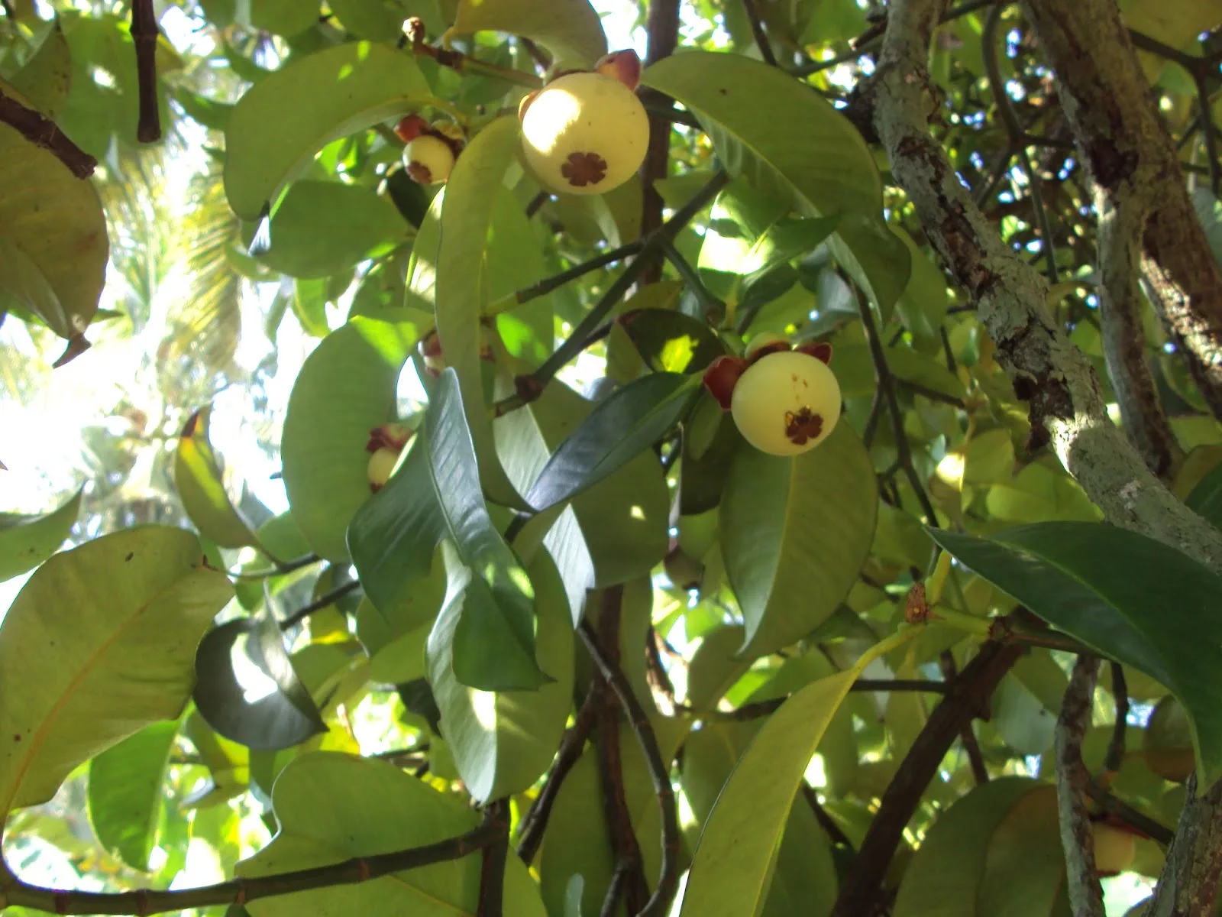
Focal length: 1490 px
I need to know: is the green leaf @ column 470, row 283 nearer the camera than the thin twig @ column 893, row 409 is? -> Yes
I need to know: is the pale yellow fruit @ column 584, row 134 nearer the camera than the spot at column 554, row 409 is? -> Yes
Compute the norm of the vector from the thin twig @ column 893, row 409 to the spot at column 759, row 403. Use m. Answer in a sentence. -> From the thin twig @ column 893, row 409 to the spot at column 759, row 403 it is 0.201 metres.
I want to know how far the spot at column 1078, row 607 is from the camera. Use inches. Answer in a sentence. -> From the viewpoint of this photo, the spot at column 1078, row 607 is 17.9 inches away.
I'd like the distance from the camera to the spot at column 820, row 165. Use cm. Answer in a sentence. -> The depth of the spot at column 820, row 165 is 60.8 centimetres.
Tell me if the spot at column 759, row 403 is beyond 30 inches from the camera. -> No
